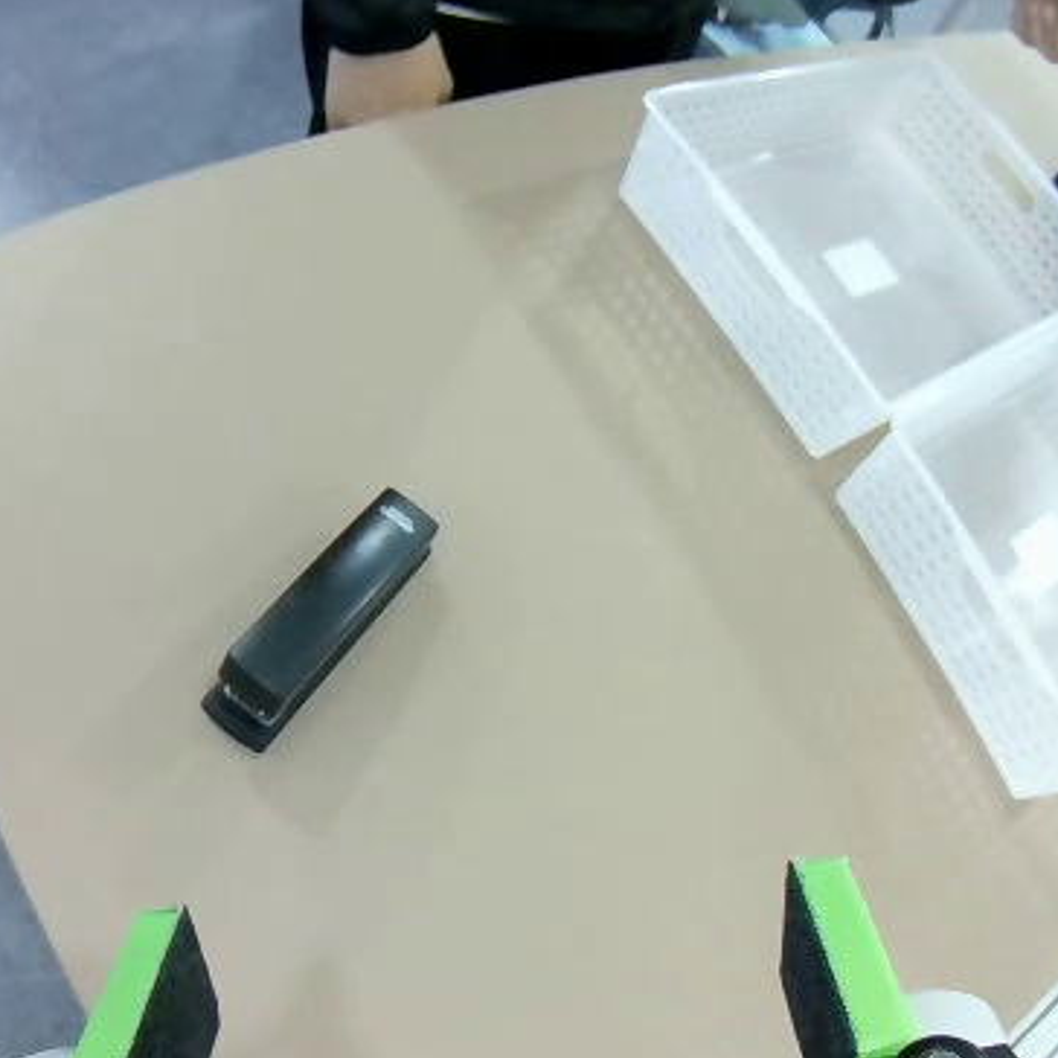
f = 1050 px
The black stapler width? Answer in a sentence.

The width across the black stapler works out to 3.4 cm.

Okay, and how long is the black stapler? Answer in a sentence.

The maximum extent of the black stapler is roughly 11.9 cm.

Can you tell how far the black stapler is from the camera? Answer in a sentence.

The black stapler is at a depth of 39.3 cm.

